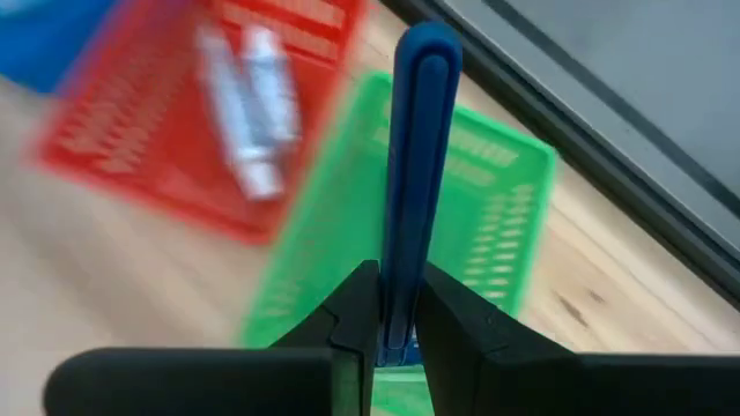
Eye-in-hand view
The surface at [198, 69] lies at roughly 0.24 meters from the camera.
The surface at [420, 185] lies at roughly 0.07 meters from the camera.
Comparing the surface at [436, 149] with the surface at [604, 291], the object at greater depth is the surface at [604, 291].
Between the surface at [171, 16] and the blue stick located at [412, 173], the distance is 0.21 meters.
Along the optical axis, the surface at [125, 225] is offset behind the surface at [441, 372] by 0.13 meters.
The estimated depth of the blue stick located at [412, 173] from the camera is 0.07 meters.
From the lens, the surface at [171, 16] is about 0.21 meters away.
